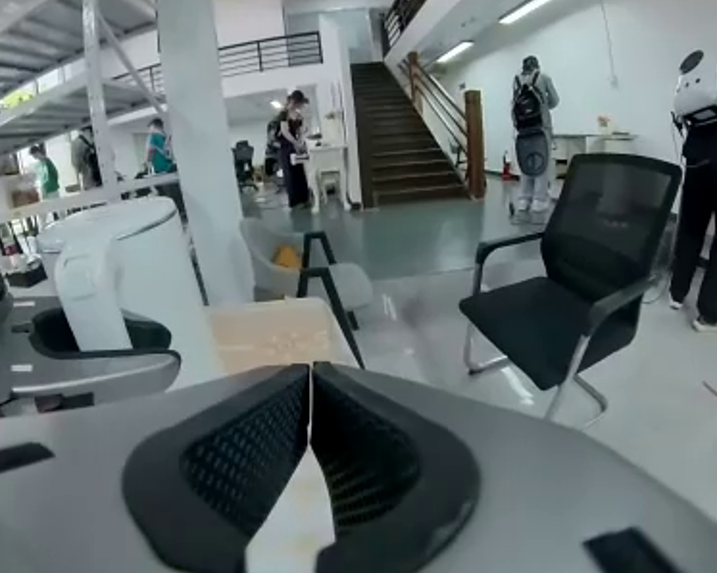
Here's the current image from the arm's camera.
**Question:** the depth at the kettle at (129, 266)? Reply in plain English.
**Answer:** From the viewpoint of this photo, the kettle at (129, 266) is 0.17m away.

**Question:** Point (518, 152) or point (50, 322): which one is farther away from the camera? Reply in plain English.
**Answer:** For point (518, 152) versus point (50, 322), the deeper object is point (518, 152).

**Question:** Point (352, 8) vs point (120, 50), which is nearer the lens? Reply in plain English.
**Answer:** In the comparison between point (352, 8) and point (120, 50), the closer to the camera is point (120, 50).

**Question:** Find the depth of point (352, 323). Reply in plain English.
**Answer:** Point (352, 323) is at a depth of 1.73m.

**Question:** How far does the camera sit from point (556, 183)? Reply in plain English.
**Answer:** In camera coordinates, point (556, 183) has a depth of 2.80m.

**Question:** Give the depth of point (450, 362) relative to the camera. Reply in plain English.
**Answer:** Point (450, 362) is at a depth of 1.44m.

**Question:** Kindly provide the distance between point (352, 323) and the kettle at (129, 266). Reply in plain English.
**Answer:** In the real scene, point (352, 323) and the kettle at (129, 266) are separated by 1.58m, point to point.

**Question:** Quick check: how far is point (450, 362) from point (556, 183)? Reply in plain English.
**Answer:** The distance separating point (450, 362) and point (556, 183) is roughly 2.61m.

